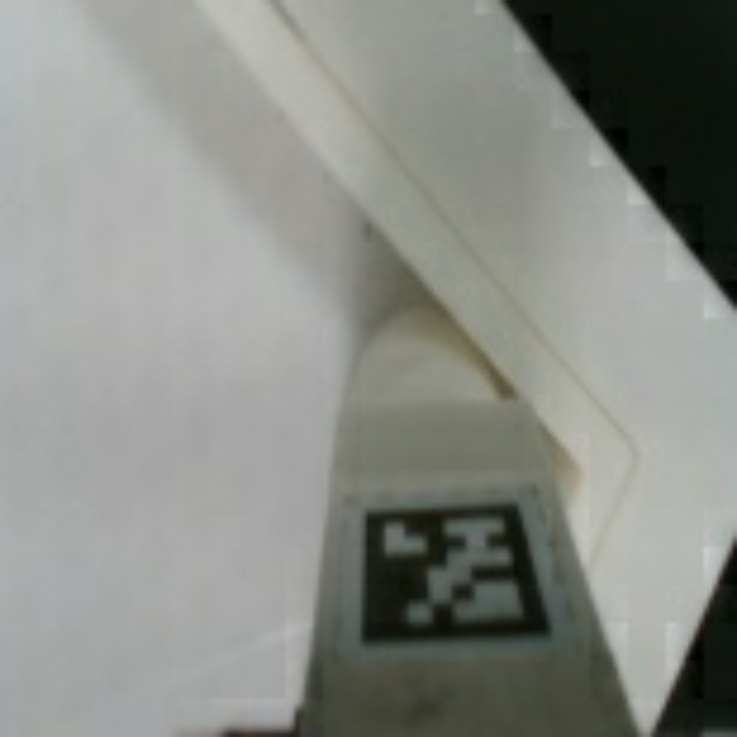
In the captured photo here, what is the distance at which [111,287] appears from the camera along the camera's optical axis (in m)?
0.148

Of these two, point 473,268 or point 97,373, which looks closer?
point 473,268

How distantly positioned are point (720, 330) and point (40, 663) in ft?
0.447

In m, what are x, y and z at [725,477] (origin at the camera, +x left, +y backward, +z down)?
(-0.062, -0.129, 0.011)

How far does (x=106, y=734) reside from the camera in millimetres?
160

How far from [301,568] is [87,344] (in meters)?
0.049

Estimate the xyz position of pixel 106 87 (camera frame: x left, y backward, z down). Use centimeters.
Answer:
(4.8, -14.3, -2.9)

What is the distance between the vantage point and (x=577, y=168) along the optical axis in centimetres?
12.1

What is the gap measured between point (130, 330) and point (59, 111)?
2.6 centimetres

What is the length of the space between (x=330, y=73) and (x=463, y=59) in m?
0.021

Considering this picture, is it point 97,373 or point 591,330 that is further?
point 97,373

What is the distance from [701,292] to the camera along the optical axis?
124 millimetres

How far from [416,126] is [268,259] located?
1.56 inches

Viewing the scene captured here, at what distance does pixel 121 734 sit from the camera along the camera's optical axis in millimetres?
160

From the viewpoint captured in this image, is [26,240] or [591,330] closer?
[591,330]

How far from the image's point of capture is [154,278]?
0.148 metres

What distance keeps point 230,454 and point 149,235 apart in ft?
0.093

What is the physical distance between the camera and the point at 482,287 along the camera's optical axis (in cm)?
12.4

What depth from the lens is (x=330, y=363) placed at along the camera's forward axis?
5.92 inches

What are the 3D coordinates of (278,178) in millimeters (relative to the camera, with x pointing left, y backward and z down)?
(17, -145, -21)

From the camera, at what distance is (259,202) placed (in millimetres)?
146
